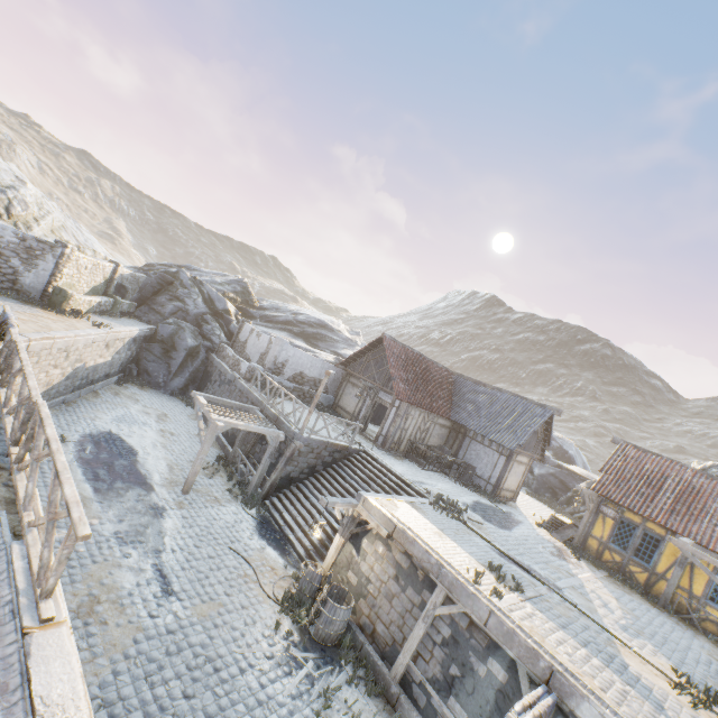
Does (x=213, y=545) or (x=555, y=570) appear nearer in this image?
(x=213, y=545)

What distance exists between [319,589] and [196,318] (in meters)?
21.3

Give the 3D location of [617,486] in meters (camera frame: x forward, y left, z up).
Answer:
(16.77, -12.08, -5.95)

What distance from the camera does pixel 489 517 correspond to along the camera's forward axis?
15930 mm

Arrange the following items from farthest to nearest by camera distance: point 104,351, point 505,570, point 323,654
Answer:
point 104,351 → point 505,570 → point 323,654

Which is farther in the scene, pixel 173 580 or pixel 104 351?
pixel 104 351

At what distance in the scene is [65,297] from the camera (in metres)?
17.4

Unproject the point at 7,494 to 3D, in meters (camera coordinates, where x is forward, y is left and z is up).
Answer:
(5.34, 5.23, -2.01)

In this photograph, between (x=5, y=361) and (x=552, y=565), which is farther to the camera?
(x=552, y=565)

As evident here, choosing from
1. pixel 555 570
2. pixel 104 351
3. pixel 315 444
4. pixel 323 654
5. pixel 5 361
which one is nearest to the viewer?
pixel 5 361

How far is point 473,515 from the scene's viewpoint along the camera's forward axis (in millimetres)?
15172

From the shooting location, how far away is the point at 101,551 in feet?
30.5

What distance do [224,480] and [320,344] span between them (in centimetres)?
2149

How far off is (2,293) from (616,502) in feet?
95.4

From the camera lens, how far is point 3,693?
3.16 metres

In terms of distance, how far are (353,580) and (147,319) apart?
2340cm

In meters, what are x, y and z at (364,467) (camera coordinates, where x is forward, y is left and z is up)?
(16.91, -0.24, -5.10)

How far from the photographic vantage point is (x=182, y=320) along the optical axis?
26.0 metres

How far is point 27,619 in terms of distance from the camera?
3691mm

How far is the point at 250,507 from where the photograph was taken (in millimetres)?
14289

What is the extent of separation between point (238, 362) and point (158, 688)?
17.4 meters

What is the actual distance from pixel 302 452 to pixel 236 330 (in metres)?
14.3

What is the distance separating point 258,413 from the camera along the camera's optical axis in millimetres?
16844
